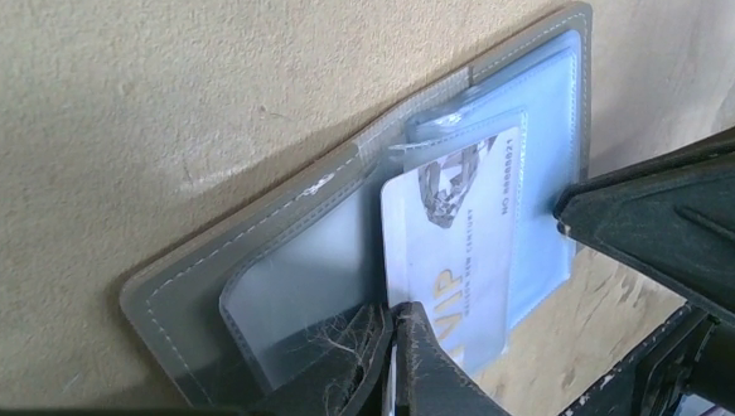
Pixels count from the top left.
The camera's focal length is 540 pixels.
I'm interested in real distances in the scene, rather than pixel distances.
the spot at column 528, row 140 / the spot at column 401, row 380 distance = 10.0 cm
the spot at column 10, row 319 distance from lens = 9.7 cm
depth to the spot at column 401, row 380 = 8.9 cm
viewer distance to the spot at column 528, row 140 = 16.4 cm
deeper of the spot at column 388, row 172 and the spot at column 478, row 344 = The spot at column 478, row 344
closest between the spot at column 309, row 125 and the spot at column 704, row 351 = The spot at column 309, row 125
